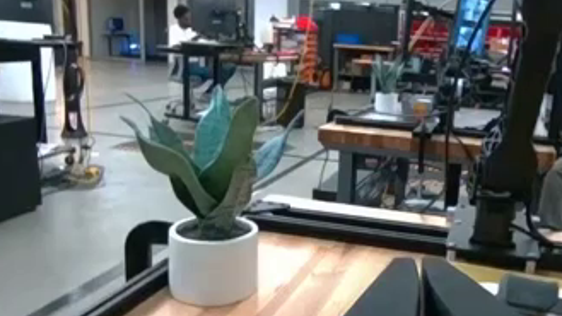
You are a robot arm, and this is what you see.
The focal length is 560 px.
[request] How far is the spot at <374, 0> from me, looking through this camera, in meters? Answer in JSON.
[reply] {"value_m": 5.385}
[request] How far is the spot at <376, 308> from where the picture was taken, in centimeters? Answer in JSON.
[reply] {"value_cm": 7.8}
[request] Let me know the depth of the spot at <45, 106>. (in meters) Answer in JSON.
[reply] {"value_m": 5.184}
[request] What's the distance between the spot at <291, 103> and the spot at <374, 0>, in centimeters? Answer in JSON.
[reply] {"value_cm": 128.6}
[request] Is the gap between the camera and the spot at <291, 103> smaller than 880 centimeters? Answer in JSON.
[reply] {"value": true}
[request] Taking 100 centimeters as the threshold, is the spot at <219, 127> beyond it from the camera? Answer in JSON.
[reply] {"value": false}
